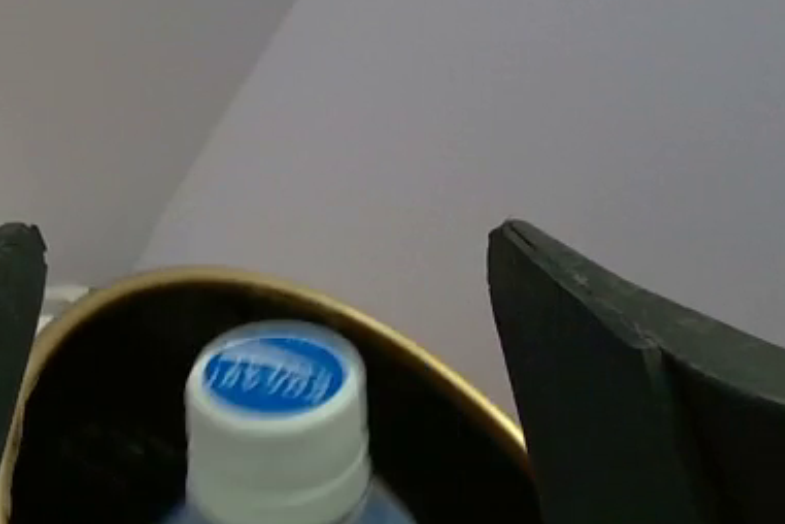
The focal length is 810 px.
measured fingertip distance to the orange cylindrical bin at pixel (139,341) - 13.3 centimetres
